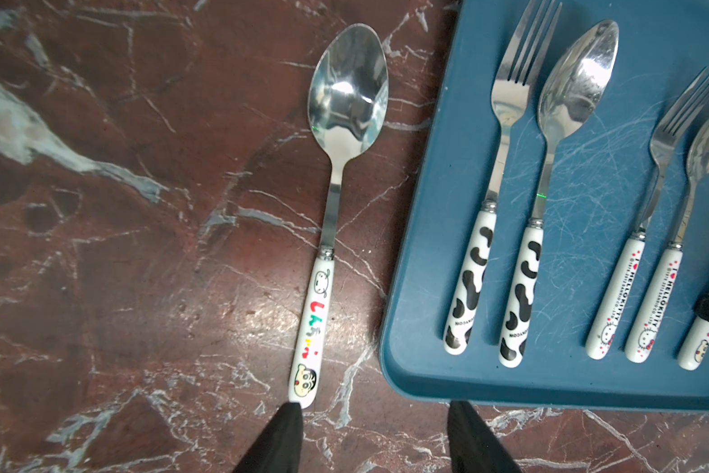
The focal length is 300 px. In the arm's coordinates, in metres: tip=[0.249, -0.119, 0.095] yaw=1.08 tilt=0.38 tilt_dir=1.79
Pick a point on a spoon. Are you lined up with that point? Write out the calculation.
Spoon: pixel (335, 208)
Spot straight below the gripper: (332, 304)
Error right in the image ≈ 0.002 m
Error up in the image ≈ 0.051 m
Image right, in the arm's axes = (cos(yaw), sin(yaw)) = (cos(1.08), sin(1.08)) = (0.471, 0.882)
Image up, in the arm's axes = (-sin(yaw), cos(yaw)) = (-0.882, 0.471)
Move = error right × image right + error up × image up = 0.002 × (0.471, 0.882) + 0.051 × (-0.882, 0.471) = (-0.044, 0.026) m
Target = tip + move = (0.249, -0.119) + (-0.044, 0.026) = (0.205, -0.093) m
Length of the move = √((-0.044)² + 0.026²) = 0.051 m
Lined up (within 0.02 m)? 0.051 ≥ 0.02, so no
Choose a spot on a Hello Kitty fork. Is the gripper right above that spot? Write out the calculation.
Hello Kitty fork: pixel (648, 217)
Spot straight below the gripper: (332, 304)
Error right in the image ≈ 0.211 m
Error up in the image ≈ 0.039 m
Image right, in the arm's axes = (cos(yaw), sin(yaw)) = (cos(1.08), sin(1.08)) = (0.471, 0.882)
Image up, in the arm's axes = (-sin(yaw), cos(yaw)) = (-0.882, 0.471)
Move = error right × image right + error up × image up = 0.211 × (0.471, 0.882) + 0.039 × (-0.882, 0.471) = (0.065, 0.204) m
Target = tip + move = (0.249, -0.119) + (0.065, 0.204) = (0.314, 0.085) m
Length of the move = √(0.065² + 0.204²) = 0.214 m
Lined up (within 0.02 m)? 0.214 ≥ 0.02, so no
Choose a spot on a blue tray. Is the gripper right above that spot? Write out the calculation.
Blue tray: pixel (598, 384)
Spot straight below the gripper: (332, 304)
Error right in the image ≈ 0.207 m
Error up in the image ≈ -0.087 m
Image right, in the arm's axes = (cos(yaw), sin(yaw)) = (cos(1.08), sin(1.08)) = (0.471, 0.882)
Image up, in the arm's axes = (-sin(yaw), cos(yaw)) = (-0.882, 0.471)
Move = error right × image right + error up × image up = 0.207 × (0.471, 0.882) + (-0.087) × (-0.882, 0.471) = (0.174, 0.142) m
Target = tip + move = (0.249, -0.119) + (0.174, 0.142) = (0.423, 0.023) m
Length of the move = √(0.174² + 0.142²) = 0.225 m
Lined up (within 0.02 m)? 0.225 ≥ 0.02, so no
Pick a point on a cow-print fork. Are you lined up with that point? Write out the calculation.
Cow-print fork: pixel (499, 161)
Spot straight below the gripper: (332, 304)
Error right in the image ≈ 0.091 m
Error up in the image ≈ 0.074 m
Image right, in the arm's axes = (cos(yaw), sin(yaw)) = (cos(1.08), sin(1.08)) = (0.471, 0.882)
Image up, in the arm's axes = (-sin(yaw), cos(yaw)) = (-0.882, 0.471)
Move = error right × image right + error up × image up = 0.091 × (0.471, 0.882) + 0.074 × (-0.882, 0.471) = (-0.022, 0.115) m
Target = tip + move = (0.249, -0.119) + (-0.022, 0.115) = (0.227, -0.004) m
Length of the move = √((-0.022)² + 0.115²) = 0.117 m
Lined up (within 0.02 m)? 0.117 ≥ 0.02, so no
